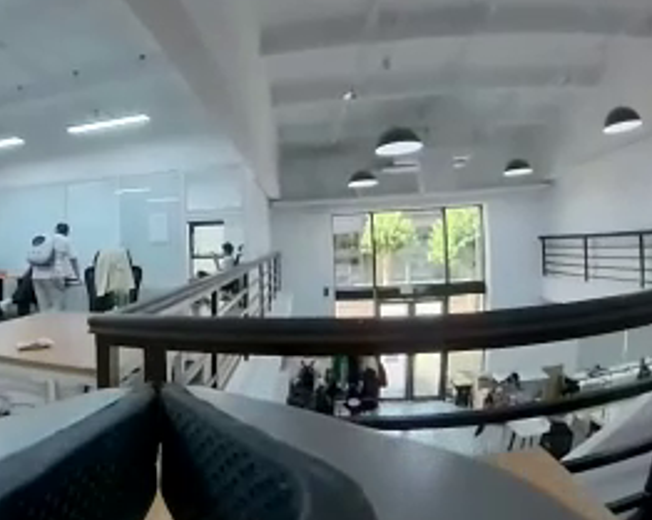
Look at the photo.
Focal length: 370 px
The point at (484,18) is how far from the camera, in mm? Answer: 4108 mm
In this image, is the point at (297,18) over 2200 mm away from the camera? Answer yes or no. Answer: yes
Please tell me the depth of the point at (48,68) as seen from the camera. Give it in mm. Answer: 3478 mm
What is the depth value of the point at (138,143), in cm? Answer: 515.6 cm
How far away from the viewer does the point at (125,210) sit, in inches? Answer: 202.9 in
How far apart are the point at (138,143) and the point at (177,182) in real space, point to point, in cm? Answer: 93.3 cm
